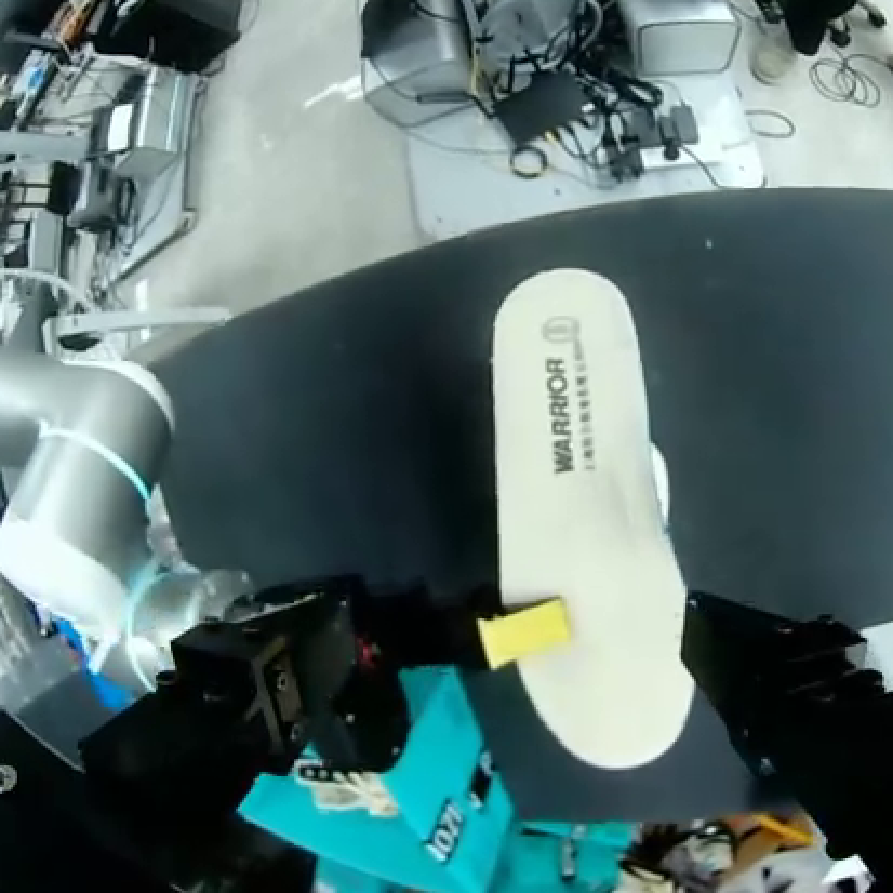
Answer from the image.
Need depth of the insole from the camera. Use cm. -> Approx. 19.2 centimeters
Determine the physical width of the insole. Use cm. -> Approx. 7.1 centimeters
